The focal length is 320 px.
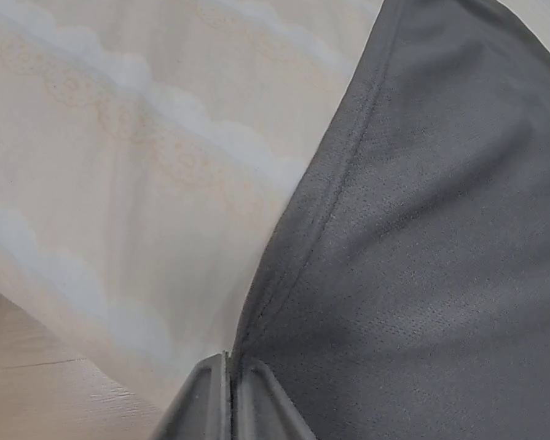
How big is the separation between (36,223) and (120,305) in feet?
0.131

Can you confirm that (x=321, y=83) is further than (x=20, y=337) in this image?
No

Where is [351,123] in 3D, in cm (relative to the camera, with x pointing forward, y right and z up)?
(14.3, 3.6, 4.4)

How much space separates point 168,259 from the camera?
101 mm

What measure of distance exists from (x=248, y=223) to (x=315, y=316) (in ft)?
0.139

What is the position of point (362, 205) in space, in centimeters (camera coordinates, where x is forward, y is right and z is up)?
(13.1, 3.6, 0.6)

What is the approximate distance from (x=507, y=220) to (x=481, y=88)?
92mm

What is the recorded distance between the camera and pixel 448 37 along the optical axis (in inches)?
7.70

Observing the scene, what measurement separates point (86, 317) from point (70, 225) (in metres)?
0.031

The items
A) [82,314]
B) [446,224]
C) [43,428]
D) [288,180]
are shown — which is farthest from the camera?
[43,428]

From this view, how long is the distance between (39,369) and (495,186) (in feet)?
1.941

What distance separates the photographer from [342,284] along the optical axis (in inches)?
4.80

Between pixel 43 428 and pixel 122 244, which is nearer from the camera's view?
pixel 122 244

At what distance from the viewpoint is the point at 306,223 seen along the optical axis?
4.71 inches

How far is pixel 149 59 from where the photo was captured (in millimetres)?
117

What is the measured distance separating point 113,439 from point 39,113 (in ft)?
1.744

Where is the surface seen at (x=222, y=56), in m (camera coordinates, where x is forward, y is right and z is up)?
(0.131, -0.022, 0.073)

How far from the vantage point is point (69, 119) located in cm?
9.9

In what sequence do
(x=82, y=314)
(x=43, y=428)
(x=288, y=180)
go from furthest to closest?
1. (x=43, y=428)
2. (x=288, y=180)
3. (x=82, y=314)

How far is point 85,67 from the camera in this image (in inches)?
4.17

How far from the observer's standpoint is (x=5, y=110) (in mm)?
91

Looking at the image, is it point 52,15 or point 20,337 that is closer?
point 52,15

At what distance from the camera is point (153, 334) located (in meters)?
0.096
